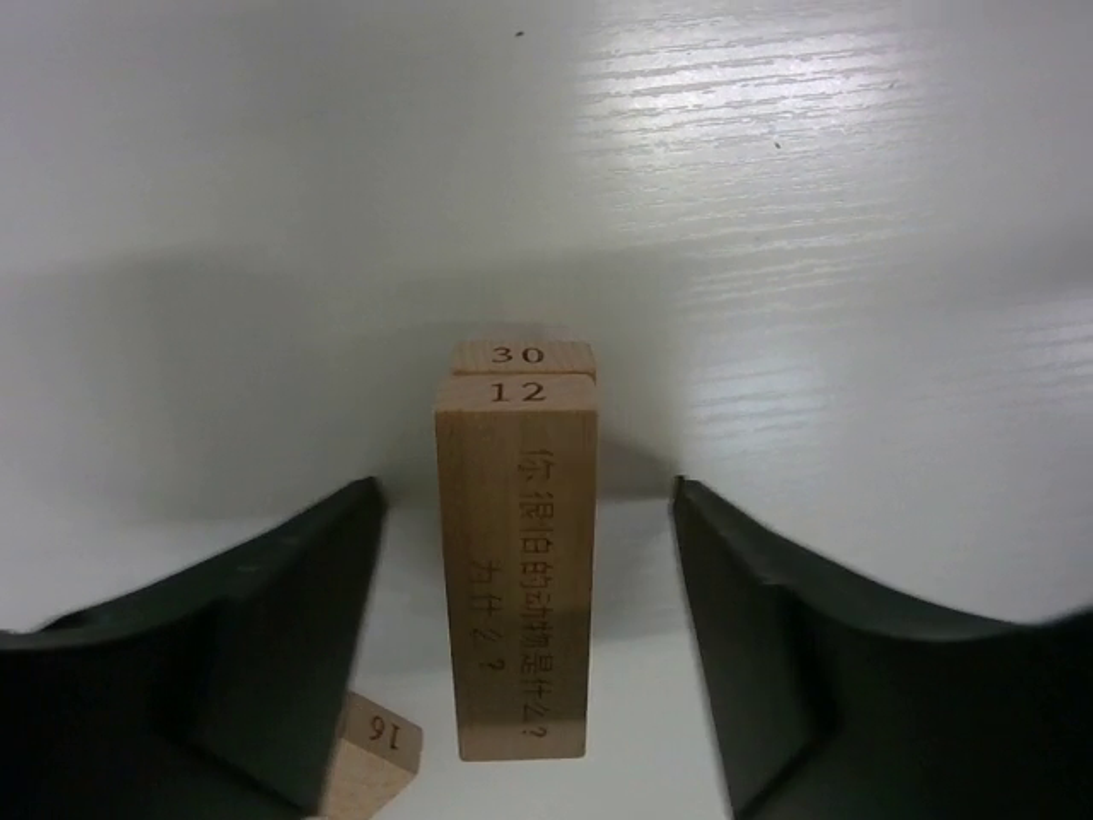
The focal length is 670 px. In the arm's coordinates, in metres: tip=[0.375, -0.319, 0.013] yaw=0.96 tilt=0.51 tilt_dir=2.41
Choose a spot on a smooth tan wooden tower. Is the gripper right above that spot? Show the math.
Smooth tan wooden tower: pixel (516, 581)
Where the gripper would land: (522, 494)
Offset right in the image ≈ -0.002 m
Offset up in the image ≈ 0.001 m
Image right, in the arm's axes = (cos(yaw), sin(yaw)) = (cos(0.96), sin(0.96)) = (0.574, 0.819)
Image up, in the arm's axes = (-sin(yaw), cos(yaw)) = (-0.819, 0.574)
Move = offset right × image right + offset up × image up = -0.002 × (0.574, 0.819) + 0.001 × (-0.819, 0.574) = (-0.002, -0.001) m
New position = tip + move = (0.375, -0.319) + (-0.002, -0.001) = (0.373, -0.320) m
Length of the move = √((-0.002)² + (-0.001)²) = 0.002 m
Lined up (within 0.02 m)? 0.002 < 0.02, so yes
